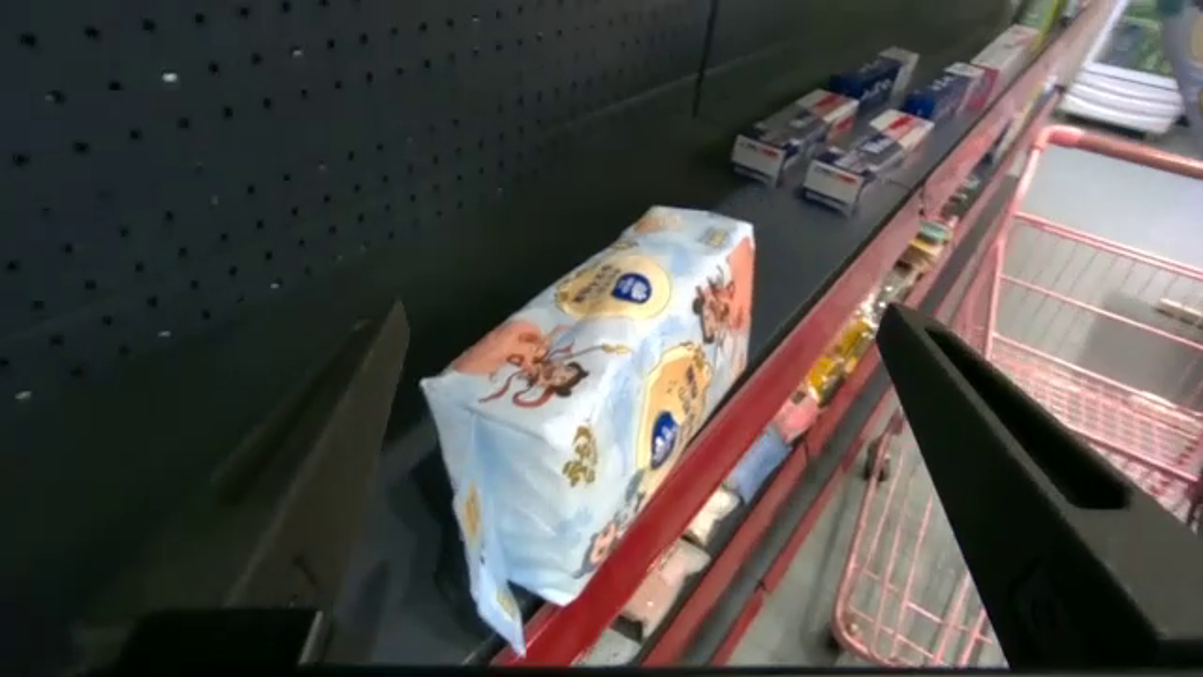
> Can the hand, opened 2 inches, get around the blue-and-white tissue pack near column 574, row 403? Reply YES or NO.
NO
